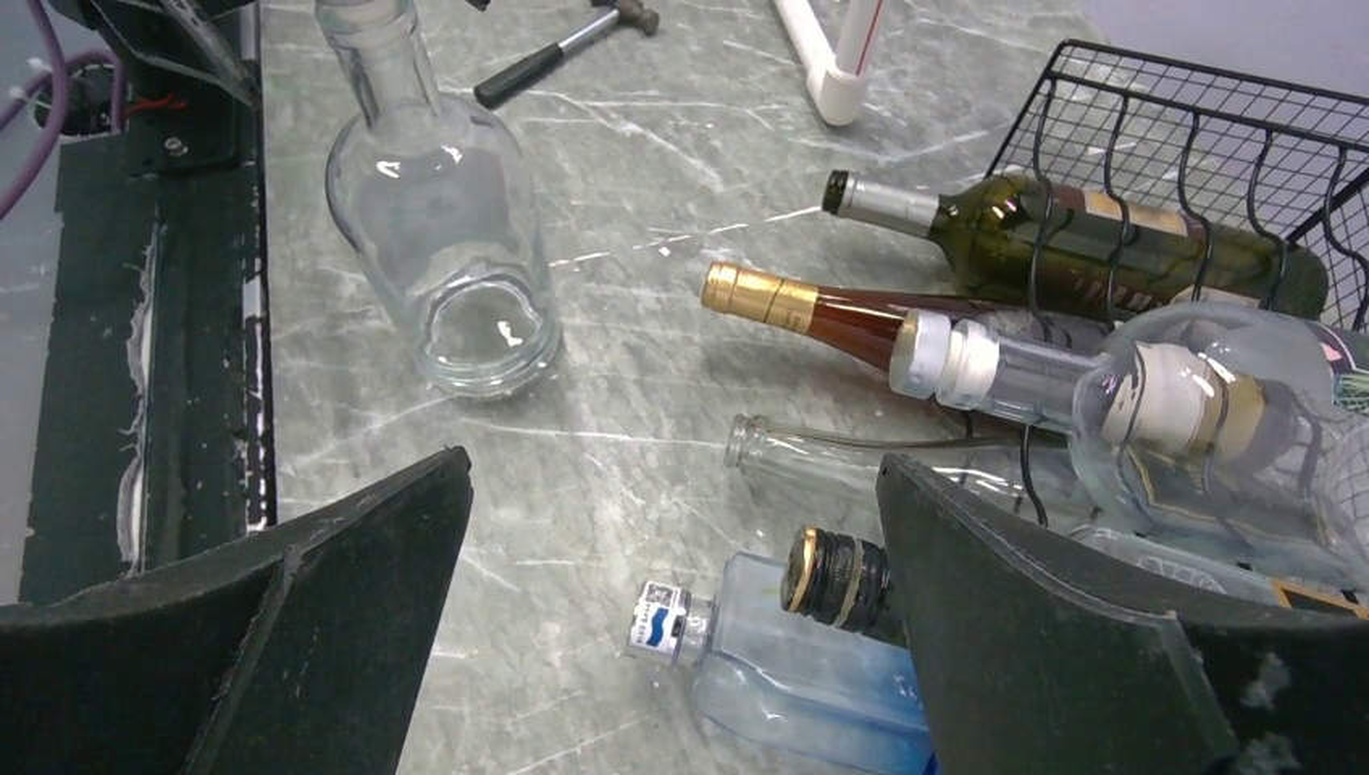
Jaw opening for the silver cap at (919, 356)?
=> 0.020 m
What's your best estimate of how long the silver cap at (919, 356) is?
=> 0.032 m
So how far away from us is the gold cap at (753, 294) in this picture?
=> 0.391 m
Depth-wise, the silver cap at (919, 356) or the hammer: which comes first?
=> the silver cap
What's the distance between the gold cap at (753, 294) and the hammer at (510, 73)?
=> 0.298 m
